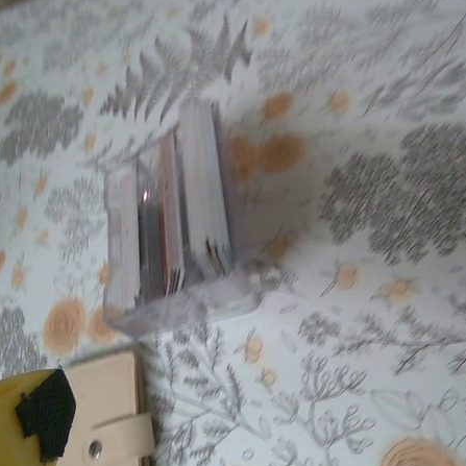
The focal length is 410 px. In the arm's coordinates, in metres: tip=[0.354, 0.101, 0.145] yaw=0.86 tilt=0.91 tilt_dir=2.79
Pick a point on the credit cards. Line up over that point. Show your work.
Credit cards: at (172, 215)
Where the gripper would land: (378, 391)
Offset right in the image ≈ -0.086 m
Offset up in the image ≈ 0.088 m
Image right, in the arm's axes = (cos(yaw), sin(yaw)) = (cos(0.86), sin(0.86)) = (0.652, 0.758)
Image up, in the arm's axes = (-sin(yaw), cos(yaw)) = (-0.758, 0.652)
Move = offset right × image right + offset up × image up = -0.086 × (0.652, 0.758) + 0.088 × (-0.758, 0.652) = (-0.123, -0.008) m
New position = tip + move = (0.354, 0.101) + (-0.123, -0.008) = (0.231, 0.093) m
Length of the move = √((-0.123)² + (-0.008)²) = 0.123 m
Lined up before the move (within 0.02 m)? 0.123 ≥ 0.02, so no
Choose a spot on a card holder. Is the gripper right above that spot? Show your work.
Card holder: at (109, 419)
Where the gripper would land: (378, 391)
Offset right in the image ≈ -0.160 m
Offset up in the image ≈ -0.014 m
Image right, in the arm's axes = (cos(yaw), sin(yaw)) = (cos(0.86), sin(0.86)) = (0.652, 0.758)
Image up, in the arm's axes = (-sin(yaw), cos(yaw)) = (-0.758, 0.652)
Move = offset right × image right + offset up × image up = -0.160 × (0.652, 0.758) + (-0.014) × (-0.758, 0.652) = (-0.094, -0.130) m
New position = tip + move = (0.354, 0.101) + (-0.094, -0.130) = (0.260, -0.029) m
Length of the move = √((-0.094)² + (-0.130)²) = 0.160 m
Lined up (within 0.02 m)? 0.160 ≥ 0.02, so no
